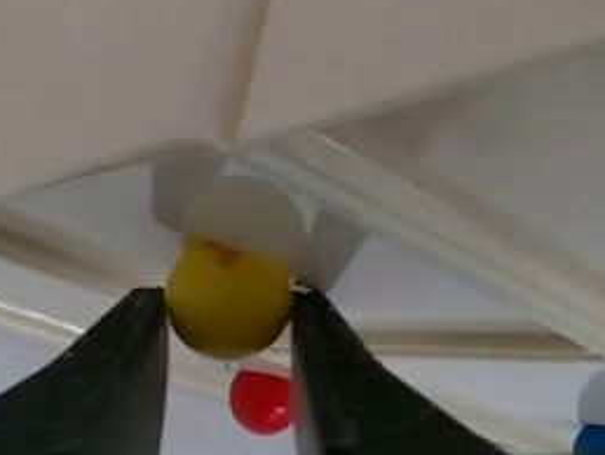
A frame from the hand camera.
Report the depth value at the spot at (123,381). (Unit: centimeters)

10 cm.

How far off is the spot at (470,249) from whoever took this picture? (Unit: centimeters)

10 cm.

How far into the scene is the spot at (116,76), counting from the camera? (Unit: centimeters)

10 cm.

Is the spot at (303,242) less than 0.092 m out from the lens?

Nope.

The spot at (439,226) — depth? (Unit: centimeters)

10 cm.

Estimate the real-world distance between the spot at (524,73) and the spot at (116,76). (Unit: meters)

0.05 m.

